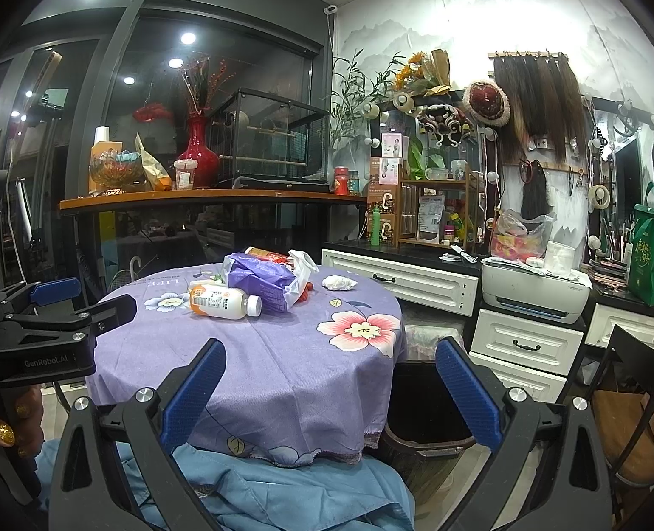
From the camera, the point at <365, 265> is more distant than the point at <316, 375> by 83.5 cm.
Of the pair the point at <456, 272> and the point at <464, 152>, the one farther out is the point at <464, 152>.
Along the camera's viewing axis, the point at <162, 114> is 117.9 cm out.
